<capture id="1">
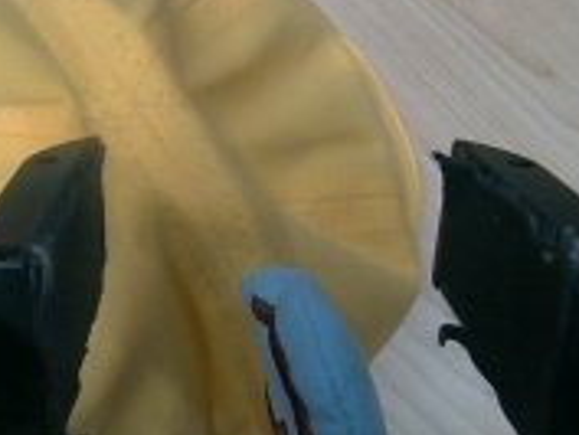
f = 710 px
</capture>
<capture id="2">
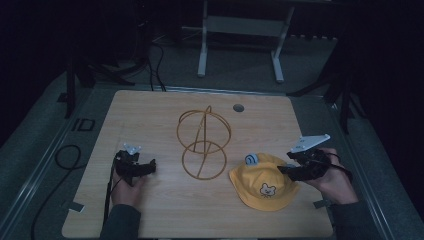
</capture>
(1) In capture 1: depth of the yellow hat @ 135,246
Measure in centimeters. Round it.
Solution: 13 cm
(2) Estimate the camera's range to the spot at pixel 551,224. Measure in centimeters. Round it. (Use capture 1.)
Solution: 8 cm
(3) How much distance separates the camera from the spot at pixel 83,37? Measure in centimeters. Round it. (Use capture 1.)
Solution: 13 cm
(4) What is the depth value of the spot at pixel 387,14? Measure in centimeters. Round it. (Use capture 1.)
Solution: 30 cm
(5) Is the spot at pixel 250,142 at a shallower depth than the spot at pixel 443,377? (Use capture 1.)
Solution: yes
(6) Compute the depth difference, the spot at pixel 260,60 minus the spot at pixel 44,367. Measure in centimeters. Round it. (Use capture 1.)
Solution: 9 cm
